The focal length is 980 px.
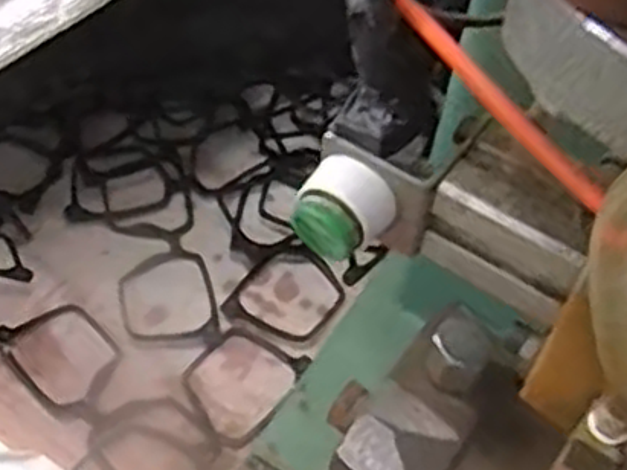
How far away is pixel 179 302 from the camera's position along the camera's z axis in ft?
1.821

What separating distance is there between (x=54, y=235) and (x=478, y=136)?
384mm

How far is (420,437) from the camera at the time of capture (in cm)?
31.1

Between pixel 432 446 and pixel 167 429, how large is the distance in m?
0.233

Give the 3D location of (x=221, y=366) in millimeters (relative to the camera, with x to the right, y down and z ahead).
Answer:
(-50, 71, 536)

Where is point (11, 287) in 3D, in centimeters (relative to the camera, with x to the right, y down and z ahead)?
(-17.5, 3.1, 55.6)

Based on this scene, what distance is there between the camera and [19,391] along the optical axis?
51.6 centimetres

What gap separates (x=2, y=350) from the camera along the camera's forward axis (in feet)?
1.726

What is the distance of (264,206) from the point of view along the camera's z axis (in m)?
0.595

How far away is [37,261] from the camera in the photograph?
57.2cm

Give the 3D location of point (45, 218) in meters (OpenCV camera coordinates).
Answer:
(-0.163, -0.009, 0.583)

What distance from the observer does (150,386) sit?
52.5cm

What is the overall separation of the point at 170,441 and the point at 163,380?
35mm

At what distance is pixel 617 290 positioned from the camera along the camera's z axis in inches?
8.10

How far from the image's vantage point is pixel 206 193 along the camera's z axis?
0.600 metres
